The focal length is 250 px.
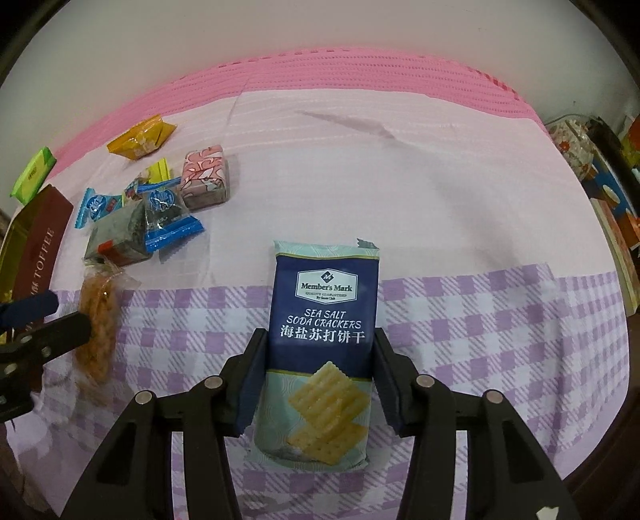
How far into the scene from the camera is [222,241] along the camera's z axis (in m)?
0.14

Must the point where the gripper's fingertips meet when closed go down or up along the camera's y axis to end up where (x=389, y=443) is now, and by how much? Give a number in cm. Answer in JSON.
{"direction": "down", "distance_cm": 4.9}

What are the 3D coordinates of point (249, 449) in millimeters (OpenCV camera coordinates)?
(-35, 90, 98)

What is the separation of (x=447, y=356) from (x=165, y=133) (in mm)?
310

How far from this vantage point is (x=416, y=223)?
0.14m

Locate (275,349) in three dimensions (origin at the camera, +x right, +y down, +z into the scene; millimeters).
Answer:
(-19, 34, 104)

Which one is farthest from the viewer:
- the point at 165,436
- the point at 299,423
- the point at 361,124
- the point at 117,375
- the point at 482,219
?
the point at 361,124

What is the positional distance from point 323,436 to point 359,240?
0.334ft

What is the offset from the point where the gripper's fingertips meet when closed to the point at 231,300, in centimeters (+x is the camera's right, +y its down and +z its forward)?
(-4.9, -2.1, 0.1)

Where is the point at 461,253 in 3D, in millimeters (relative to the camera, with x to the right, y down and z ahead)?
(89, -12, 136)

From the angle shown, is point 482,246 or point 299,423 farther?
point 482,246

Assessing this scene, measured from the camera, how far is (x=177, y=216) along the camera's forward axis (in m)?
0.14

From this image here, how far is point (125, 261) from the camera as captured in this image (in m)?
0.14

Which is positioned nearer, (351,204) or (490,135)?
(351,204)

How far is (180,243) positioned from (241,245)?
0.05 meters

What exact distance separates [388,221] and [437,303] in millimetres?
58

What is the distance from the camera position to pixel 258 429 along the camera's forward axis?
92 millimetres

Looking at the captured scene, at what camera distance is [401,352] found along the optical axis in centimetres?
11.6

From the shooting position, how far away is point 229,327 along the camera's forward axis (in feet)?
0.41

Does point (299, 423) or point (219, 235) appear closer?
point (299, 423)

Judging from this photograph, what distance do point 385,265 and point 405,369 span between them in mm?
66

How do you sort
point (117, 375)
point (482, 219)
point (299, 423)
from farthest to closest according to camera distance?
point (482, 219) > point (117, 375) > point (299, 423)

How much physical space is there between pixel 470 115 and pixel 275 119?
0.23 m

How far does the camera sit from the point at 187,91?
0.25m

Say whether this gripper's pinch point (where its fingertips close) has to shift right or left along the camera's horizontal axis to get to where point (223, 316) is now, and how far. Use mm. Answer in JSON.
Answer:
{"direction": "left", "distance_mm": 53}

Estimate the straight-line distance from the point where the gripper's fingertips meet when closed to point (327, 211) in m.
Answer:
0.08

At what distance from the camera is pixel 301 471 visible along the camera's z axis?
0.305 feet
